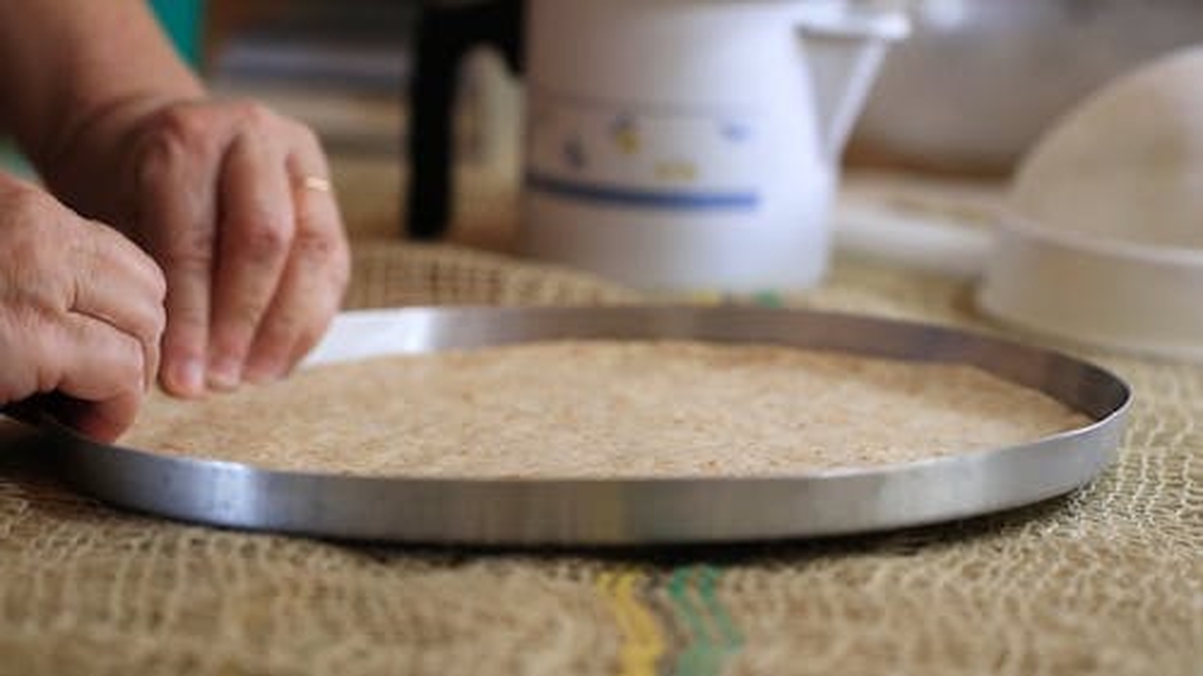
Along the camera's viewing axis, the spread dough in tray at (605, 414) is 0.836 m out.
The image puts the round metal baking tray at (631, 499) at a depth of 0.697 m.
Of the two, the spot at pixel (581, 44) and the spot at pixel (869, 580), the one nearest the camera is the spot at pixel (869, 580).
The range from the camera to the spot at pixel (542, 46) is 1.210 m.
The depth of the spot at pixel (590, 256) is 1.195 m.
